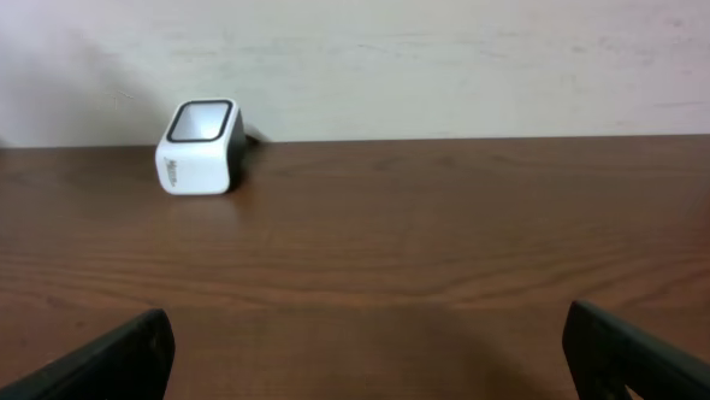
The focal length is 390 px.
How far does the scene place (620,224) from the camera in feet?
1.281

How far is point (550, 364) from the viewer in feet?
0.864

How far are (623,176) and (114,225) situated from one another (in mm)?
605

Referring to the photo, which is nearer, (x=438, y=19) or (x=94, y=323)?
(x=94, y=323)

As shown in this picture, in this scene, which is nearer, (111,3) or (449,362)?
(449,362)

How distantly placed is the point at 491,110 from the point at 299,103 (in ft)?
0.930

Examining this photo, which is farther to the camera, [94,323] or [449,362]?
[94,323]

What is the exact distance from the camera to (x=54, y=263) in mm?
387

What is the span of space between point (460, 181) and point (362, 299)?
227 millimetres

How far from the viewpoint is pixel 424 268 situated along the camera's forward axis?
13.87 inches

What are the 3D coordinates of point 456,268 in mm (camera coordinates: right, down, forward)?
(92, 61, 350)

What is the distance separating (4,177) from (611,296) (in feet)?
2.488

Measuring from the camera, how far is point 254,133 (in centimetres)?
60.9

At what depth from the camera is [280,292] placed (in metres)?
0.338

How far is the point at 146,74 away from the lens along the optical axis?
56.8 cm

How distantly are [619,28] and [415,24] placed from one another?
26.5cm

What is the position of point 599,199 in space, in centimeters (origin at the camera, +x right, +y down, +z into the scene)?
(27.7, -0.1, 43.4)

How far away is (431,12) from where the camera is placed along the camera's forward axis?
0.504 m

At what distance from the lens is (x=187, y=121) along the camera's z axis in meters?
0.498

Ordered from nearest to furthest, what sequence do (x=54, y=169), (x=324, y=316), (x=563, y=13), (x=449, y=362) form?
(x=449, y=362)
(x=324, y=316)
(x=563, y=13)
(x=54, y=169)

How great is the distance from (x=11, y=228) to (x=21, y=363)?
0.232m

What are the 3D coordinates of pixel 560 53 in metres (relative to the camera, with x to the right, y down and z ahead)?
(0.278, -0.198, 0.521)

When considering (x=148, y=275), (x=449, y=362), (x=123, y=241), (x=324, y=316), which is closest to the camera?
(x=449, y=362)
